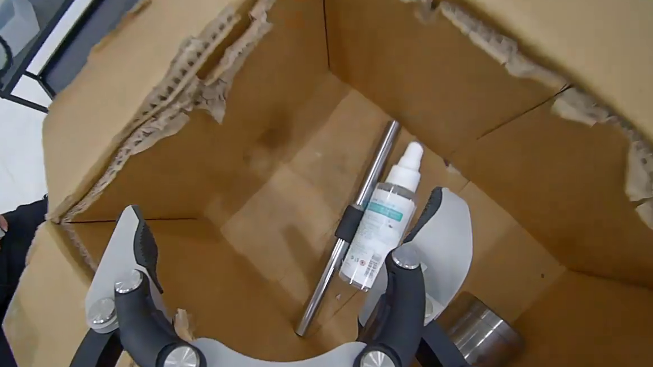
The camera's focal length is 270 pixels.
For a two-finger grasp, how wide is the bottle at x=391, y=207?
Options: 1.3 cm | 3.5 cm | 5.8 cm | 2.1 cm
3.5 cm
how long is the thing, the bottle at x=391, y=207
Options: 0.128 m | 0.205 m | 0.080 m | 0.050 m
0.128 m
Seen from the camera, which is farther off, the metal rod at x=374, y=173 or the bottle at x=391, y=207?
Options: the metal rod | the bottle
the metal rod
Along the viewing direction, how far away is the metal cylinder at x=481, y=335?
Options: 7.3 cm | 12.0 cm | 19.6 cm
19.6 cm
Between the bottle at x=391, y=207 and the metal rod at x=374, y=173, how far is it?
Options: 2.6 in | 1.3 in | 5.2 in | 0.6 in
2.6 in
